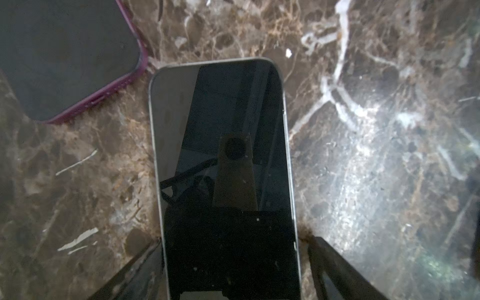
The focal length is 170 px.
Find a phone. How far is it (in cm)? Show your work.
Position in the image: (223, 155)
Edges: (157, 189), (291, 177)
Span in pixels = √((291 - 157)² + (189 - 177)²) = 135 px
Physical span ≈ 7.3 cm
Distance = focal length × physical span / span in pixels = 170 × 7.3 / 135 = 9.2 cm
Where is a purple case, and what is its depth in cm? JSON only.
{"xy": [65, 52], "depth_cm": 8.8}
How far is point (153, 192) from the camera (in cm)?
9.7
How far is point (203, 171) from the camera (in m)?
0.090
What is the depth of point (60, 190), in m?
0.097
